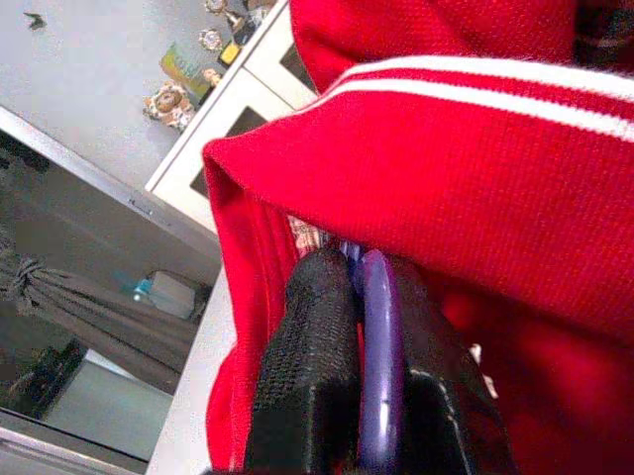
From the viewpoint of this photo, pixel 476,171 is 7.5 cm away.
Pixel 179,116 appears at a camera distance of 111.2 cm.
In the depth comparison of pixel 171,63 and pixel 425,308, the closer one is pixel 425,308.
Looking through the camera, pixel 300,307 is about 7.1 cm away.
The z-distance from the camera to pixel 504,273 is 7.7 cm.
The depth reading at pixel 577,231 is 6.8 cm.
